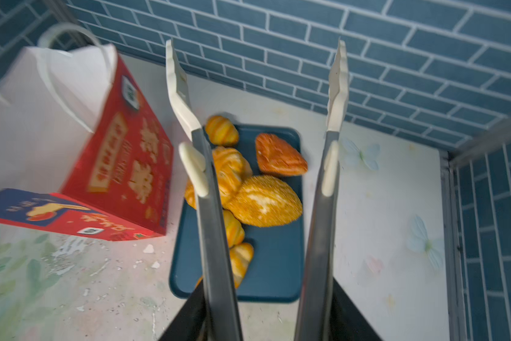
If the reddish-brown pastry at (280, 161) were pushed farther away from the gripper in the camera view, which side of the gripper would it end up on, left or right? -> right
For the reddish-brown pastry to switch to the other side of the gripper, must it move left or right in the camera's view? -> left
